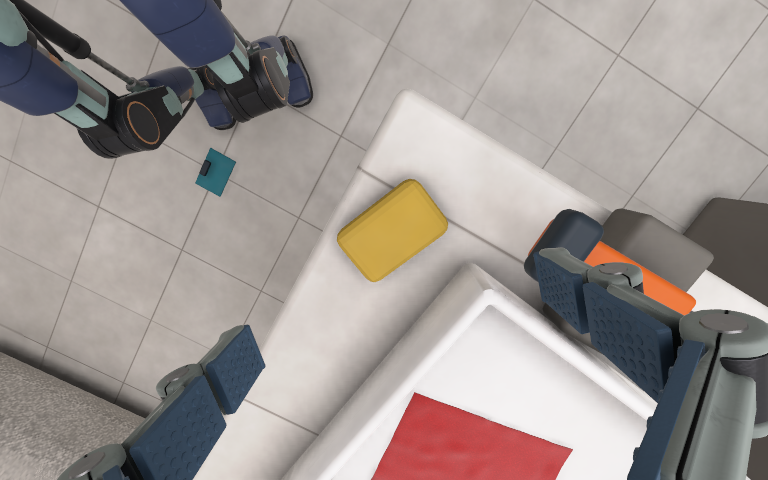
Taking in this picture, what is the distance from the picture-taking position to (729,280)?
924 millimetres

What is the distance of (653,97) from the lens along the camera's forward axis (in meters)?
1.039

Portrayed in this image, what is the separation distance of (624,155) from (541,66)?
382 mm

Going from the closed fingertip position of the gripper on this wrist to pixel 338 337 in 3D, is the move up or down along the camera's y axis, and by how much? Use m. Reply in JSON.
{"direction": "down", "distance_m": 0.074}

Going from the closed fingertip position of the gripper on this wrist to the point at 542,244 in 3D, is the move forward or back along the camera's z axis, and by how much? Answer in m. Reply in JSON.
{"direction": "forward", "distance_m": 0.074}

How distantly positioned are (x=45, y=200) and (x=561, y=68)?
1697 mm

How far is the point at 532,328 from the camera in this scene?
291mm

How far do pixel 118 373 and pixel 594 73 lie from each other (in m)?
1.924

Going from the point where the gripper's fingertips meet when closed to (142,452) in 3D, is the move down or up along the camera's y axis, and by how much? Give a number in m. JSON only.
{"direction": "down", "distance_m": 0.026}

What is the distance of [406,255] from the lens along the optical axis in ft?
1.092

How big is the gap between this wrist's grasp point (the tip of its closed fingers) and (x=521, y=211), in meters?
0.234

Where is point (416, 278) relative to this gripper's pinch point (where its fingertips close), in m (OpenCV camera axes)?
(0.030, 0.006, 0.200)

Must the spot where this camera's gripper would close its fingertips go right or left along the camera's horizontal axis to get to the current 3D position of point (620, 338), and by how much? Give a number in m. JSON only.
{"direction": "right", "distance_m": 0.066}

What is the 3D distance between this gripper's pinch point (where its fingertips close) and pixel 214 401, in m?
0.082

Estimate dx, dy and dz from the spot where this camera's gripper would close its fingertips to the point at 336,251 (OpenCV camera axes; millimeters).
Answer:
(-54, -23, 195)

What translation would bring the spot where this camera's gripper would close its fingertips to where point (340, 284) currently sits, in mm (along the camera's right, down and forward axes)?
(-51, 13, 203)

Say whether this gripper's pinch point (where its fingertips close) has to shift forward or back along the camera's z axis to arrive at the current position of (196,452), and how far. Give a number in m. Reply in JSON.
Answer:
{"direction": "back", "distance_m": 0.049}

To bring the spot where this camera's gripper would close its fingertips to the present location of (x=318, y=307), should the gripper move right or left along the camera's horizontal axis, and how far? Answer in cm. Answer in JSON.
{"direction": "left", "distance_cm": 7.5}

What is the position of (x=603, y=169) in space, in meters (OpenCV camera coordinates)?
(0.692, -0.222, 1.092)

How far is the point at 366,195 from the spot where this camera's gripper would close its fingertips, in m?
0.198
